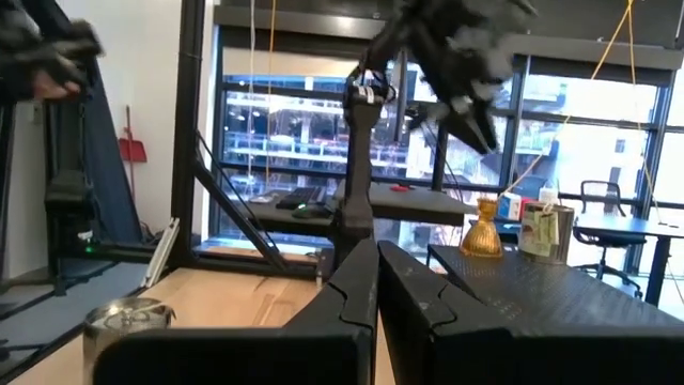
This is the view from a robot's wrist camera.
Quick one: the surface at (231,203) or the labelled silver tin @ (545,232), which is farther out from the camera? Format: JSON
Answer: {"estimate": "surface at (231,203)"}
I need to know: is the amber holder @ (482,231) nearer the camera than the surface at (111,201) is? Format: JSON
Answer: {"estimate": true}
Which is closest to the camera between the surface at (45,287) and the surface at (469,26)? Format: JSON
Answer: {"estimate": "surface at (469,26)"}
